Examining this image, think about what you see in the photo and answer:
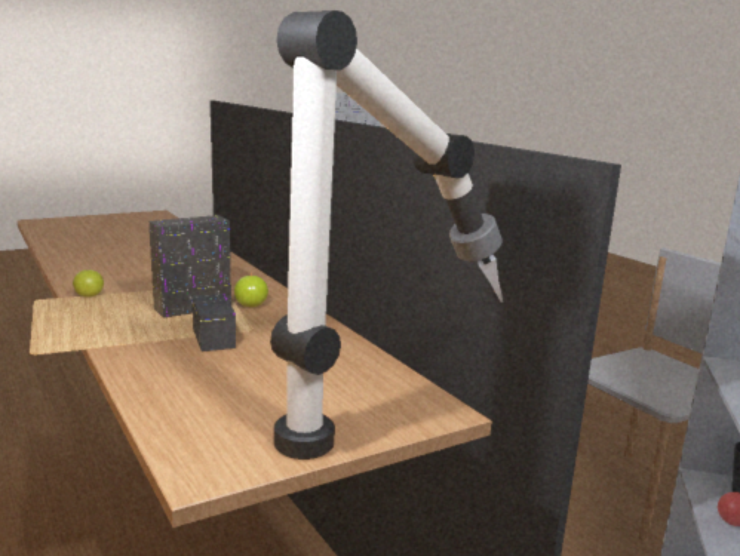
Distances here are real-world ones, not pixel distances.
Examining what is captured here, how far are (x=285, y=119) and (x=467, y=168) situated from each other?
41.62 inches

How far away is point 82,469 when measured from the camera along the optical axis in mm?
2490

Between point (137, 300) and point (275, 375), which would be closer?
point (275, 375)

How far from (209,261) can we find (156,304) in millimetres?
153

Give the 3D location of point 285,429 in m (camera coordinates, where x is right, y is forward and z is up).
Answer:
(-0.121, 0.981, -0.216)

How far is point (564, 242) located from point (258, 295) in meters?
0.694

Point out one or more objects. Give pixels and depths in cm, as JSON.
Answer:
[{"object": "box", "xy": [189, 261], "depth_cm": 148.5}]

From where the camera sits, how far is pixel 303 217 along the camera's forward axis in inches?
35.09

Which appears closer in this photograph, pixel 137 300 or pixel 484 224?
pixel 484 224

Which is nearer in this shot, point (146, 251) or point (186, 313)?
point (186, 313)

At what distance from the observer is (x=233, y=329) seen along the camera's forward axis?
1.329 m

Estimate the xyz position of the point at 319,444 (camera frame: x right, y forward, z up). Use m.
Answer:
(-0.071, 0.967, -0.234)

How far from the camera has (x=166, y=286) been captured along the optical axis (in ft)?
4.825

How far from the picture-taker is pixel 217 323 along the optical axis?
131.4 cm

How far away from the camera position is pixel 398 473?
68.33 inches

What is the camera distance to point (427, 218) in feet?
4.942

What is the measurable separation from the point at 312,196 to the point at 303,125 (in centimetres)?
8.9

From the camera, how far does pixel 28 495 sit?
231.9 centimetres
